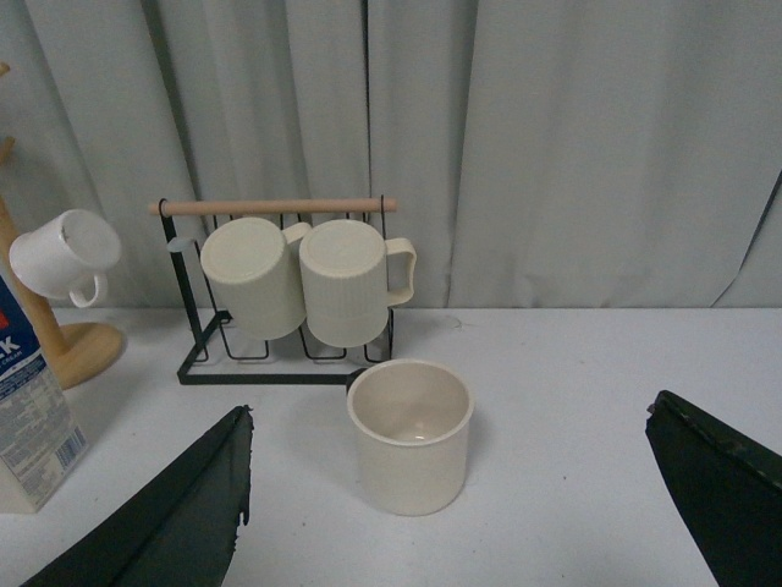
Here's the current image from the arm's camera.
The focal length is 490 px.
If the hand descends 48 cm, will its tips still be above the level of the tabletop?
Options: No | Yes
No
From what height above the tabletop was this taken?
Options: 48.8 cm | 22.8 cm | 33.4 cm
33.4 cm
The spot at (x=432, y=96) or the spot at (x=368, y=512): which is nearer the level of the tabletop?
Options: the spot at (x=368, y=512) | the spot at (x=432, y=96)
the spot at (x=368, y=512)
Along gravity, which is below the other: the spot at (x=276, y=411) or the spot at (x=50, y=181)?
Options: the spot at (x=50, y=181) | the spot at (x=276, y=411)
the spot at (x=276, y=411)
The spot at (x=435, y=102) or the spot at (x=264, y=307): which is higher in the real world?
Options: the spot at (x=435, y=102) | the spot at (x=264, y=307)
the spot at (x=435, y=102)
